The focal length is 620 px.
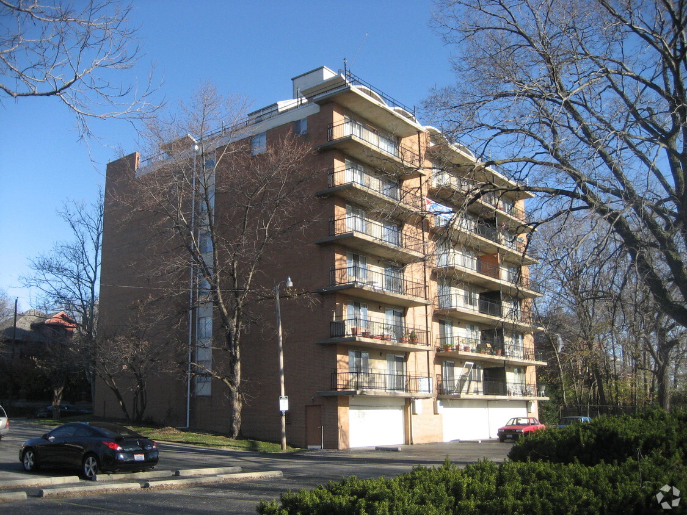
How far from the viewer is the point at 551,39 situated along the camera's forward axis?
14266mm

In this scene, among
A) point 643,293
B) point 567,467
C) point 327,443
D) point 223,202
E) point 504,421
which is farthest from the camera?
point 504,421

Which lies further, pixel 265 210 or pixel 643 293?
pixel 265 210

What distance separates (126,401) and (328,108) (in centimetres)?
2304

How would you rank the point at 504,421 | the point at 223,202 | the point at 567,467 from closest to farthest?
1. the point at 567,467
2. the point at 223,202
3. the point at 504,421

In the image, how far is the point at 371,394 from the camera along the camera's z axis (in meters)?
30.4

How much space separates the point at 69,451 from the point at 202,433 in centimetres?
1780

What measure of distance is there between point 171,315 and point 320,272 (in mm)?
8422

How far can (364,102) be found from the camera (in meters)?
33.4

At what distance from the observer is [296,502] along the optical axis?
6289 mm

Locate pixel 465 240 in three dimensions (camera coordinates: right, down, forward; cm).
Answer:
(305, -44, 1560)

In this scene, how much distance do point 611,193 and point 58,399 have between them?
140 ft

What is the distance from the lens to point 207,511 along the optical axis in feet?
36.0

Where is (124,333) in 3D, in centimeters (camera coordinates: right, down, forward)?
(-1372, 477, 3897)

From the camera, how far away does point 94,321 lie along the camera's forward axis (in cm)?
4375

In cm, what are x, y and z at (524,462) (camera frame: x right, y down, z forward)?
(255, 289, 874)

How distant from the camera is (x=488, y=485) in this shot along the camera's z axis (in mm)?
6770

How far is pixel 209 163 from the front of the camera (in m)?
35.9

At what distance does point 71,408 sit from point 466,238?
1840 inches

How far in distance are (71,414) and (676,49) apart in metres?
49.9

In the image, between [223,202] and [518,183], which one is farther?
[223,202]

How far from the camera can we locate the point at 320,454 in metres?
27.6

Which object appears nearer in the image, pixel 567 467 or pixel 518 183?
pixel 567 467
